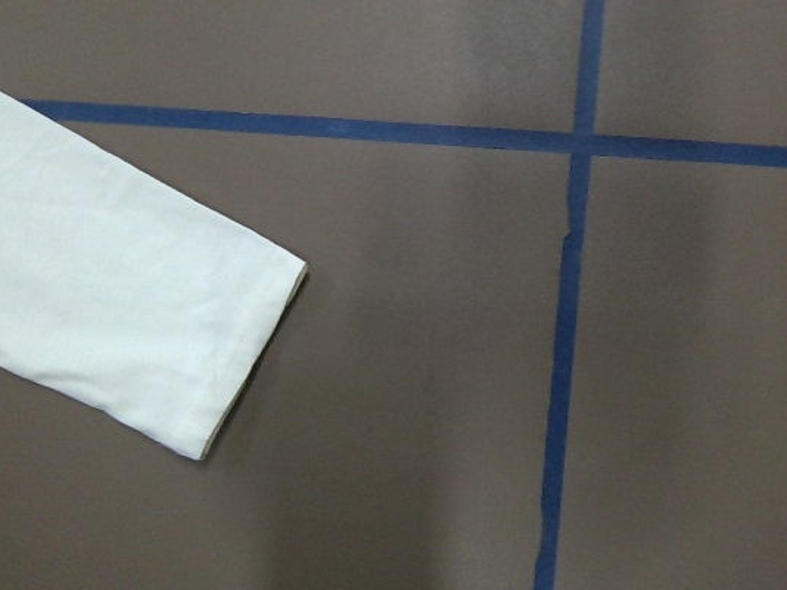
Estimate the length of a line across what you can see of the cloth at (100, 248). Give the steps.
Real size: about 12.2 cm
Edge pixels: (30, 378), (141, 173)
Size in pixels = sqrt((141 - 30)^2 + (378 - 173)^2) = 233 px
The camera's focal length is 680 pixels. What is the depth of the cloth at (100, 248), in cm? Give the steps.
Distance = focal length * real size / size in pixels = 680 * 12.2 / 233 = 35.6 cm
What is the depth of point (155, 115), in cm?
35.3
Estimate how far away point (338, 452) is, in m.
0.347
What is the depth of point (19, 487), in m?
0.361
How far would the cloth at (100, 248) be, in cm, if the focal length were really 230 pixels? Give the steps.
Distance = focal length * real size / size in pixels = 230 * 12.2 / 233 = 12.0 cm
